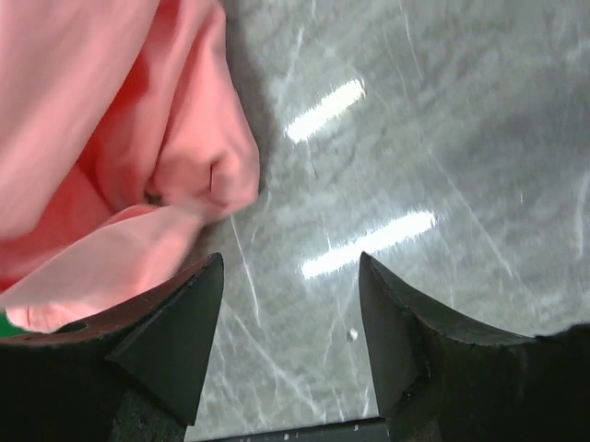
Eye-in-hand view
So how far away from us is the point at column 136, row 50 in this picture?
Around 19.9 centimeters.
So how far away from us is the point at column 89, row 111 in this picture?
Around 19.7 centimeters.
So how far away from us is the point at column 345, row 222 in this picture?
Around 24.0 centimeters.
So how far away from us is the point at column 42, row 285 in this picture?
Around 20.3 centimeters.
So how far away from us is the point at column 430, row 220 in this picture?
Around 21.7 centimeters.
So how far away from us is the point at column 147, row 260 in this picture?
Around 23.5 centimeters.
